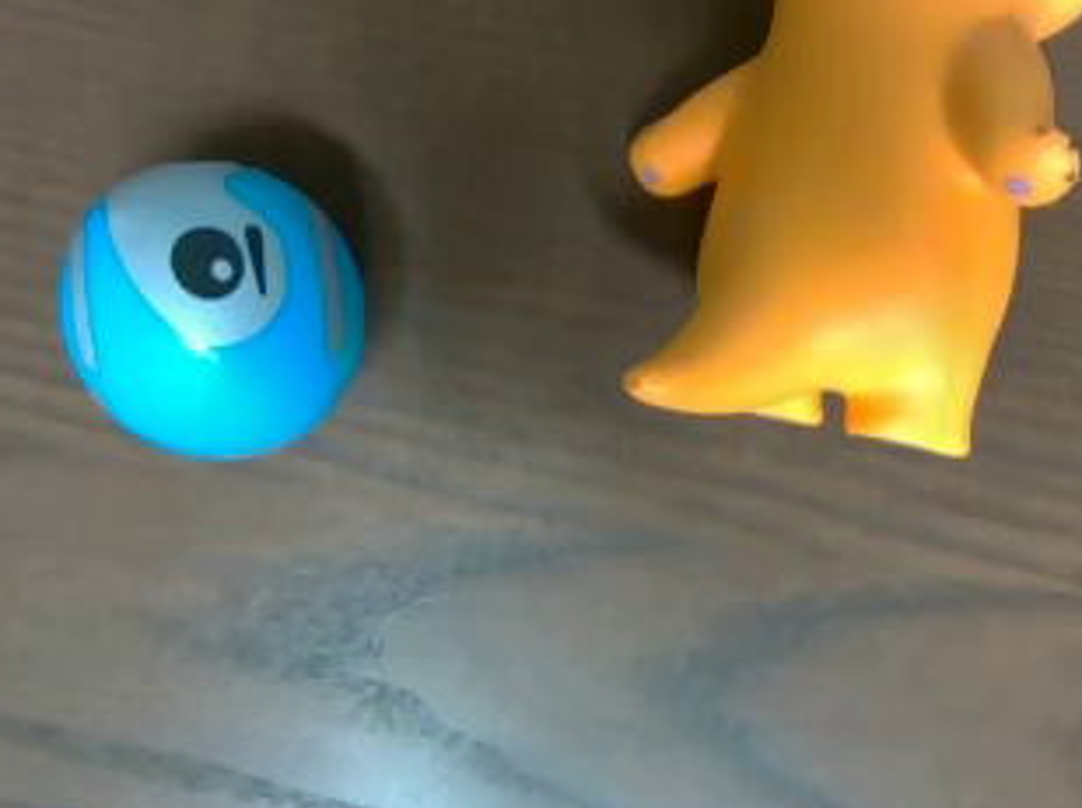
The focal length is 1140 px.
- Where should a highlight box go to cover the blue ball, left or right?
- Left.
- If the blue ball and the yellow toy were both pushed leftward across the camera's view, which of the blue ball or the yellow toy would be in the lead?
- The blue ball.
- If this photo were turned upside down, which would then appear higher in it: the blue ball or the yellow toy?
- The blue ball.
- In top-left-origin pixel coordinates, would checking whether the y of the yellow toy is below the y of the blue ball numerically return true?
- Yes.
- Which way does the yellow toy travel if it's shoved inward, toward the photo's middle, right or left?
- Left.
